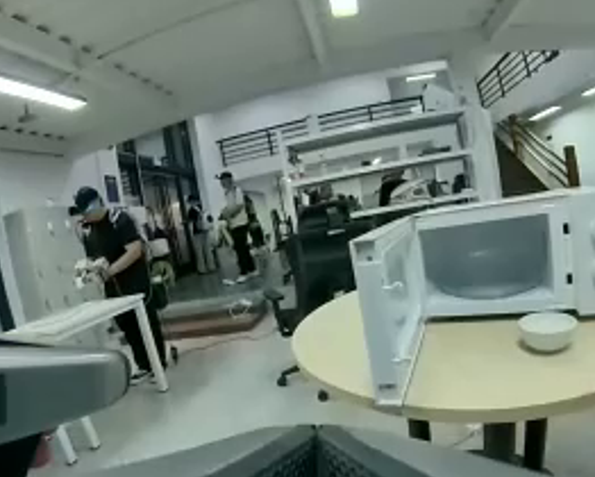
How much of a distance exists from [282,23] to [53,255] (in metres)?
3.586

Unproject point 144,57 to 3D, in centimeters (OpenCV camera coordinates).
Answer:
(-150.1, -175.8, 303.2)

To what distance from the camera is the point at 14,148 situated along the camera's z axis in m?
3.579

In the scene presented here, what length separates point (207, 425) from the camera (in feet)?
6.030

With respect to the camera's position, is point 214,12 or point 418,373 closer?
point 418,373

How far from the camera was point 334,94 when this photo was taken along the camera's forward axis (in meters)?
4.674

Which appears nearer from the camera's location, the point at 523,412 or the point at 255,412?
the point at 523,412

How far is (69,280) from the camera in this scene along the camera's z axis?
3820 millimetres

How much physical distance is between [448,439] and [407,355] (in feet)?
3.675

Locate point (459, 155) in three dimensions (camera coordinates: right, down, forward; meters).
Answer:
(1.694, -0.885, 3.343)

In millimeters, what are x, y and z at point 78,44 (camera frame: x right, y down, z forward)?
(-1881, -1662, 2491)

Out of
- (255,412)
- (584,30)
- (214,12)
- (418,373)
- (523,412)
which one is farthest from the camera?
(584,30)

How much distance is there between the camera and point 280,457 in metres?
0.084

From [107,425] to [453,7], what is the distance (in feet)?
15.190

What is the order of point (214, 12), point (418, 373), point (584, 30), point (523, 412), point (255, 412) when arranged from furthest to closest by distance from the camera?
point (584, 30), point (214, 12), point (255, 412), point (418, 373), point (523, 412)

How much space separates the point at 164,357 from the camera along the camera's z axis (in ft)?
8.848

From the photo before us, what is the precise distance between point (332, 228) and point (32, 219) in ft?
11.986

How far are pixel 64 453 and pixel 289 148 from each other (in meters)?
3.167

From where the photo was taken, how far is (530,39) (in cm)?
319.8

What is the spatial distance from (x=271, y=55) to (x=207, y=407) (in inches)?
135.60

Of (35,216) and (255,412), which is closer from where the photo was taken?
(255,412)

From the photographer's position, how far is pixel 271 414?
1833 mm

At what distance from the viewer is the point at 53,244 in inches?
145.13
